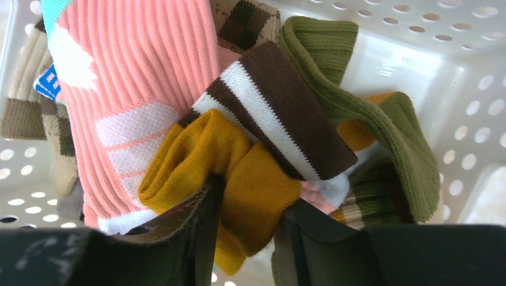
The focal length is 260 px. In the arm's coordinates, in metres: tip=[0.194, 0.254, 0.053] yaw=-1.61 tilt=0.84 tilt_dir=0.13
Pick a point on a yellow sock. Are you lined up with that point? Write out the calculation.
Yellow sock: pixel (238, 167)
Where the gripper would land if lowered straight down: (246, 180)
Gap right in the image ≈ 0.005 m, ignoring height (the point only appears left of the landing spot because of the viewpoint)
Gap up in the image ≈ 0.013 m
Image right, in the arm's axes = (cos(yaw), sin(yaw)) = (cos(-1.61), sin(-1.61)) = (-0.039, -0.999)
Image up, in the arm's axes = (-sin(yaw), cos(yaw)) = (0.999, -0.039)
Move = gap right × image right + gap up × image up = 0.005 × (-0.039, -0.999) + 0.013 × (0.999, -0.039) = (0.013, -0.006) m
Target = tip + move = (0.194, 0.254) + (0.013, -0.006) = (0.207, 0.248) m
Length of the move = √(0.013² + (-0.006)²) = 0.014 m
Lined up (within 0.02 m)? 0.014 < 0.02, so yes
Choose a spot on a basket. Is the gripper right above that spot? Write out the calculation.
Basket: pixel (382, 59)
Where the gripper would land if lowered straight down: (246, 180)
Gap right in the image ≈ 0.082 m
Gap up in the image ≈ 0.075 m
Image right, in the arm's axes = (cos(yaw), sin(yaw)) = (cos(-1.61), sin(-1.61)) = (-0.039, -0.999)
Image up, in the arm's axes = (-sin(yaw), cos(yaw)) = (0.999, -0.039)
Move = gap right × image right + gap up × image up = 0.082 × (-0.039, -0.999) + 0.075 × (0.999, -0.039) = (0.072, -0.085) m
Target = tip + move = (0.194, 0.254) + (0.072, -0.085) = (0.266, 0.169) m
Length of the move = √(0.072² + (-0.085)²) = 0.111 m
Lined up (within 0.02 m)? 0.111 ≥ 0.02, so no
